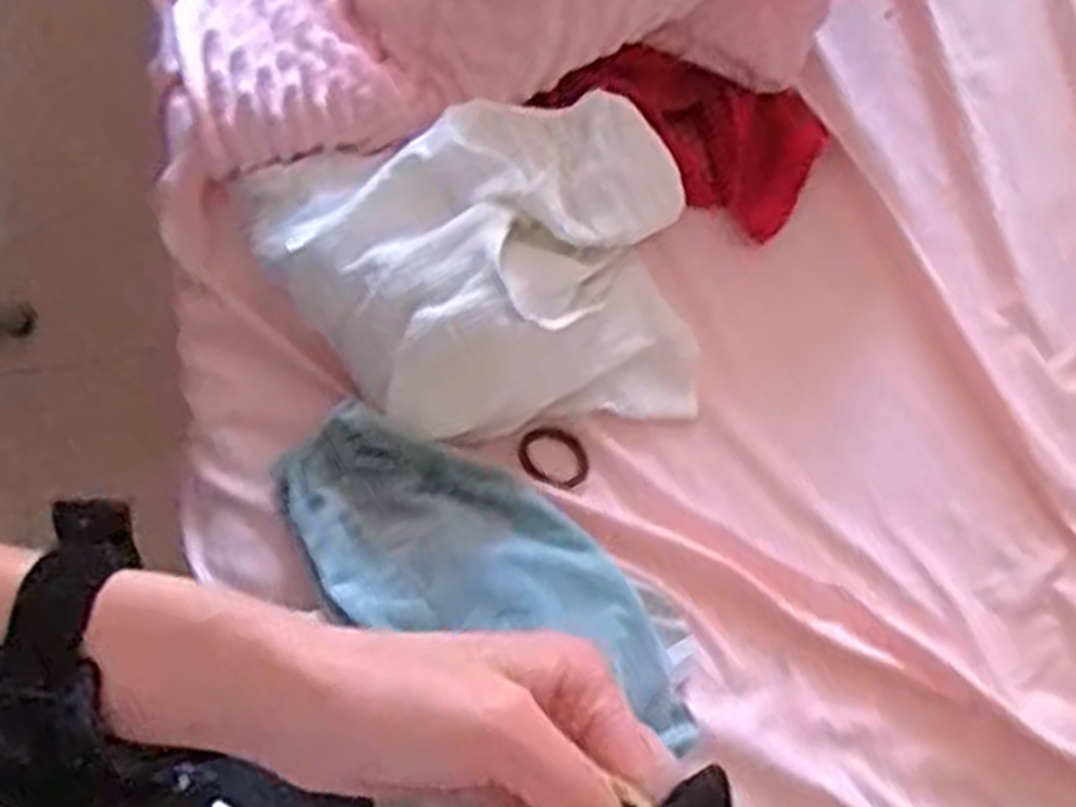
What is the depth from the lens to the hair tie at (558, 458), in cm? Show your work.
Edges: (517, 458), (590, 458)
Physical size across the line of sight ≈ 4.5 cm
Size in the image = 590 - 517 = 73 px
Focal length ≈ 1230 px
Depth = focal length * physical size / size in the image = 1230 * 4.5 / 73 = 75.8 cm
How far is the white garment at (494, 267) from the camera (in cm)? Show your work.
Edges: (242, 212), (684, 212)
Physical size across the line of sight ≈ 26.6 cm
Size in the image = 684 - 242 = 442 px
Depth = focal length * physical size / size in the image = 1230 * 26.6 / 442 = 74.0 cm
